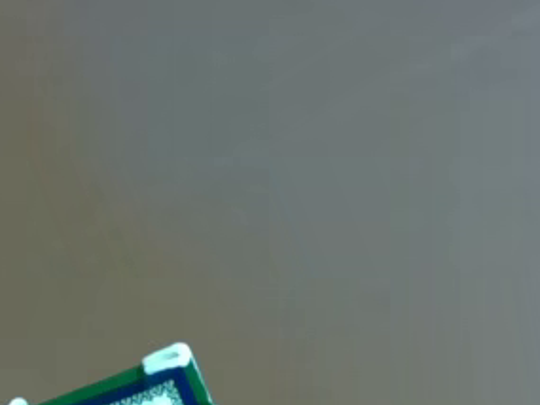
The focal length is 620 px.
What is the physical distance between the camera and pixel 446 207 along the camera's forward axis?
22.3 centimetres

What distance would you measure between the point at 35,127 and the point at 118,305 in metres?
0.075

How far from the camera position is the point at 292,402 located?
0.259 meters

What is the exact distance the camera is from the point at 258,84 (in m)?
0.193

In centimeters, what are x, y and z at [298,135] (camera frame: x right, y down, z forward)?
(0.8, -2.1, 20.3)

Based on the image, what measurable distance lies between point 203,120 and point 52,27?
0.053m

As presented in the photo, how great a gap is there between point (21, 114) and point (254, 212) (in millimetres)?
84

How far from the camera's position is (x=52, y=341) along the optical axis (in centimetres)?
22.7

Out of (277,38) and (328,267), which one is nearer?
(277,38)

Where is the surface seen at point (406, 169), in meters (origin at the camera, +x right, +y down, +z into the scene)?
(0.043, -0.010, 0.214)

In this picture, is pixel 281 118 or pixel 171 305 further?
pixel 171 305

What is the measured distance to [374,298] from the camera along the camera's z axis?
23.8cm

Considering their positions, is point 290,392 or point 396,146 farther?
point 290,392

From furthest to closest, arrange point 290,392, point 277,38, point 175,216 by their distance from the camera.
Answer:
point 290,392 → point 175,216 → point 277,38

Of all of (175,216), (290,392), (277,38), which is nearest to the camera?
(277,38)

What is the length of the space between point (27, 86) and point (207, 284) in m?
0.095

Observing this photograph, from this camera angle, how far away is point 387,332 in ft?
0.810

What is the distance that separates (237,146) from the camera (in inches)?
7.93

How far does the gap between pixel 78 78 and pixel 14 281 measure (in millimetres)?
81

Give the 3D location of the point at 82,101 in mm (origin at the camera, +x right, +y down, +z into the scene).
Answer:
(-58, -32, 186)

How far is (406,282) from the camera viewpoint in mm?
237

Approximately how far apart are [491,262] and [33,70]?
171mm

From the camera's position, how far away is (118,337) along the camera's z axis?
0.231 m
